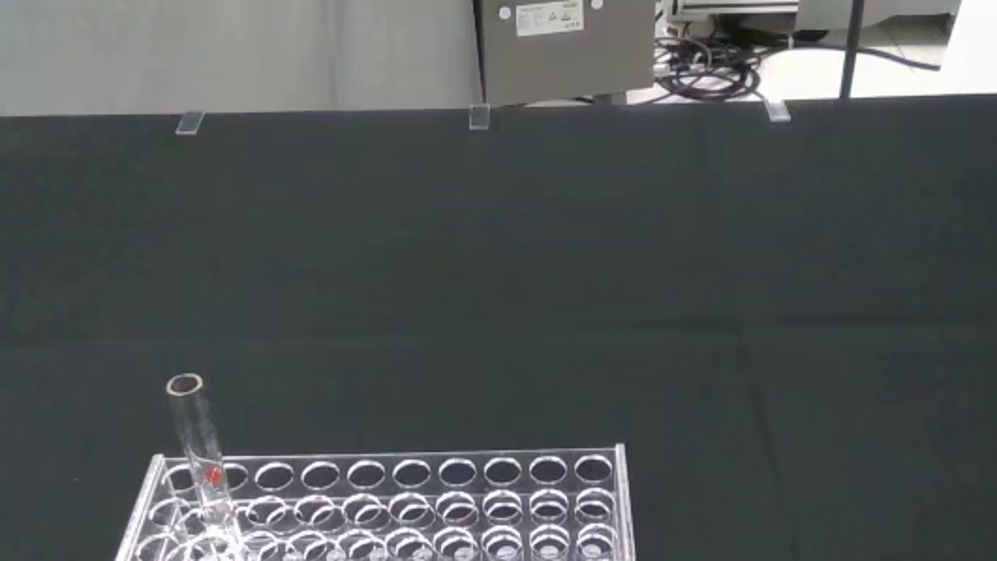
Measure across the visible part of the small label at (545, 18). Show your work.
Physical size ≈ 12.2 cm
Opposite edges: (517, 22), (583, 14)
Apparent size = √((583 - 517)² + (22 - 14)²) = 66 px
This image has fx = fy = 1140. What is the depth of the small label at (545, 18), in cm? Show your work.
Depth = focal length · physical size / apparent size = 1140 · 12.2 / 66 = 210.7 cm
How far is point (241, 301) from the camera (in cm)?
83.5
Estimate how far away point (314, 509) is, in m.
0.637
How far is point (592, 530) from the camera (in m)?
0.586
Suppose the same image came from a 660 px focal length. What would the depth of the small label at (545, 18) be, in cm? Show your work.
Depth = focal length · physical size / apparent size = 660 · 12.2 / 66 = 122.0 cm
